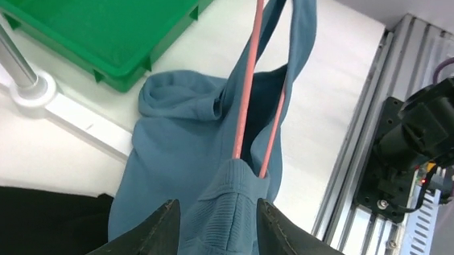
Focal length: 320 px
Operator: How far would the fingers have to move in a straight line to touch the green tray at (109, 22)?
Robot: about 44.1 cm
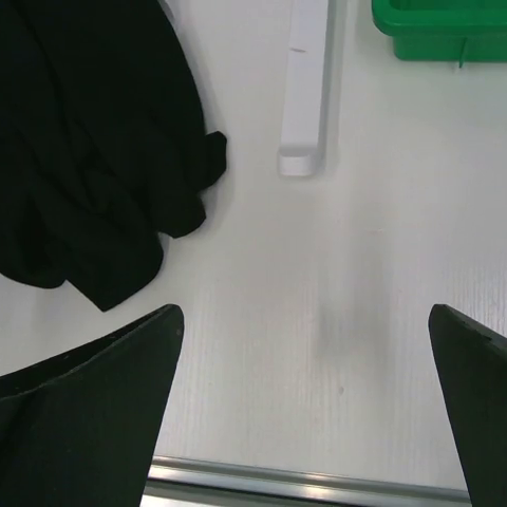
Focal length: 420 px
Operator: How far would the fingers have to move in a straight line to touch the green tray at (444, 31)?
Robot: about 21.1 cm
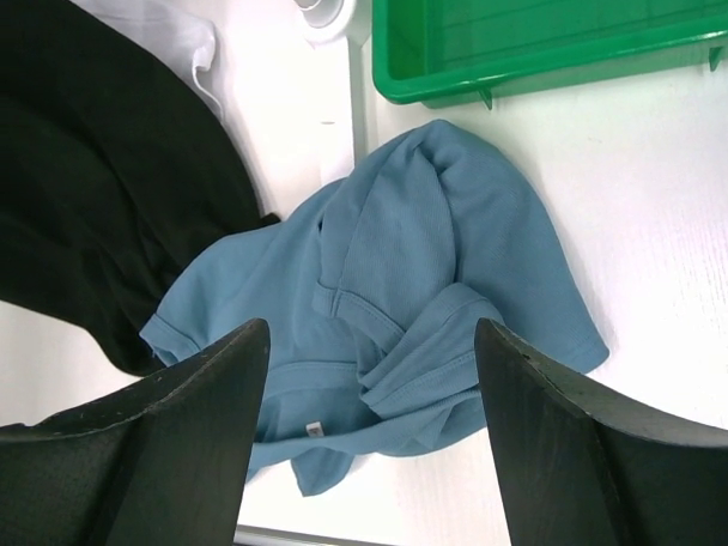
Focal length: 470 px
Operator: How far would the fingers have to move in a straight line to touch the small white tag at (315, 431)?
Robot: about 20.5 cm
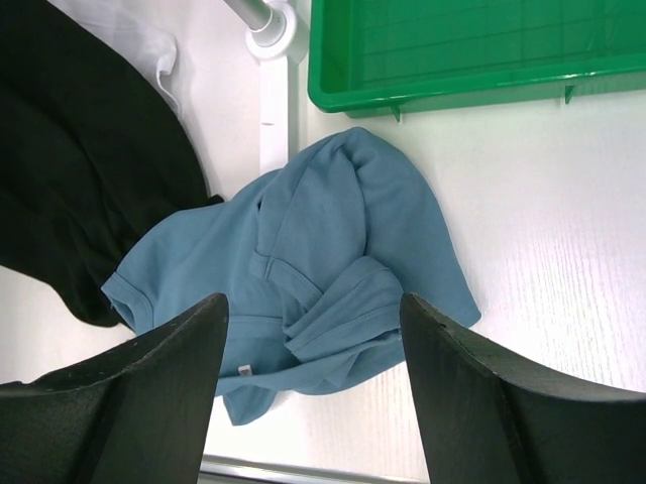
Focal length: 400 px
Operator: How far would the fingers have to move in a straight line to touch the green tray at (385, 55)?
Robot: about 28.2 cm
